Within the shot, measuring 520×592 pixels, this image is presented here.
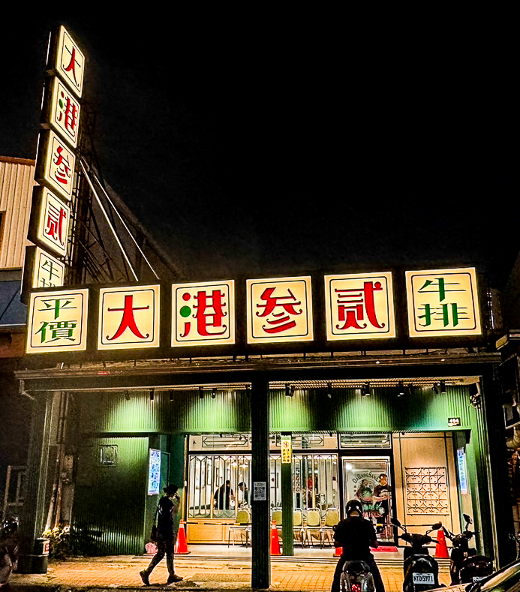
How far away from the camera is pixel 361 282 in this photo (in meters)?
12.2

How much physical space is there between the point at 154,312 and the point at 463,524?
32.8ft

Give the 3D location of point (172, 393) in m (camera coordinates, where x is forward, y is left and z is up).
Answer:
(17.07, 2.44, -2.72)

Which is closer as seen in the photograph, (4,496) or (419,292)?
(419,292)

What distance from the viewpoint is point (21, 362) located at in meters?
14.8

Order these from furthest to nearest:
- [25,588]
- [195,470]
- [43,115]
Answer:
1. [195,470]
2. [43,115]
3. [25,588]

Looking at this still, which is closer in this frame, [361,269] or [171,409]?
[361,269]

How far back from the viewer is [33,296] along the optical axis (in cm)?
1344

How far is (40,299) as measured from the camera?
1334cm

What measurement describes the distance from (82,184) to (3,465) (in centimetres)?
785

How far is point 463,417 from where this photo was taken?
15642mm

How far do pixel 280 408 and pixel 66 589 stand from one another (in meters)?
6.90

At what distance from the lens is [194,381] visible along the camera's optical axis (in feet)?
43.3

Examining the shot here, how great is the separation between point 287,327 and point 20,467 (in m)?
8.56

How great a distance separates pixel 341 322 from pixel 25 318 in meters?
9.15

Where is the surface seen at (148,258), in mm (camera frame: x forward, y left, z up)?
(25013, 4550, 1523)

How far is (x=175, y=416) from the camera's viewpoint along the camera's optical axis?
55.5 ft

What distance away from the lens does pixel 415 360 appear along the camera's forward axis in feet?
39.6

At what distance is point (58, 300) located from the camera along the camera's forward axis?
13266mm

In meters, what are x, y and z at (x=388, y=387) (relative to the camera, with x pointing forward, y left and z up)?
(16.01, -3.36, -2.40)

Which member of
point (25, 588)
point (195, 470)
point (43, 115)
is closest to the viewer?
point (25, 588)

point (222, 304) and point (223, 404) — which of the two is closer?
point (222, 304)

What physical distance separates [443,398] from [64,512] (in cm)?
1051
